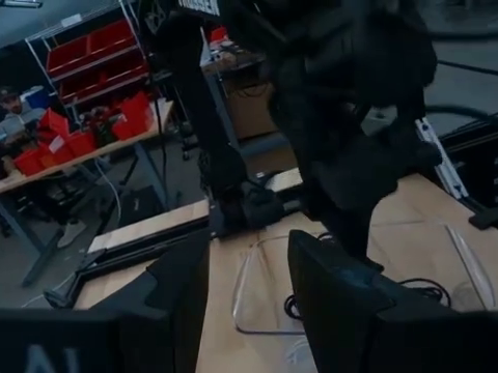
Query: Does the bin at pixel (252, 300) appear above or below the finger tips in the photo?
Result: below
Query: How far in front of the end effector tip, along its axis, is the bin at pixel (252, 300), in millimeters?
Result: 332 millimeters
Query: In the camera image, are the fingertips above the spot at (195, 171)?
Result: no
